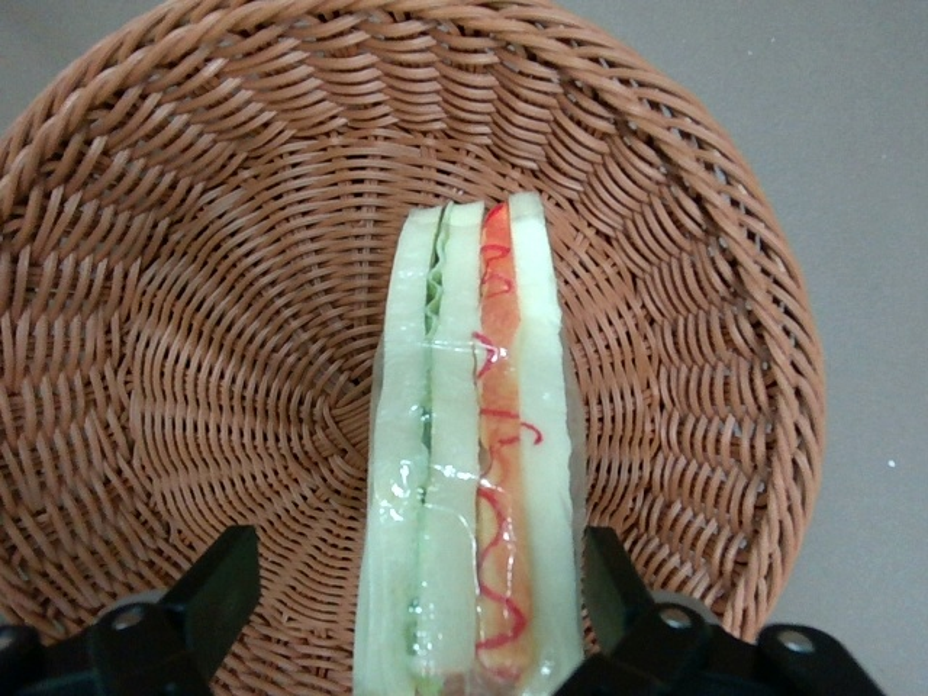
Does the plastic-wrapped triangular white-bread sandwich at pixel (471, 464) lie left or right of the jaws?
Right for the plastic-wrapped triangular white-bread sandwich at pixel (471, 464).

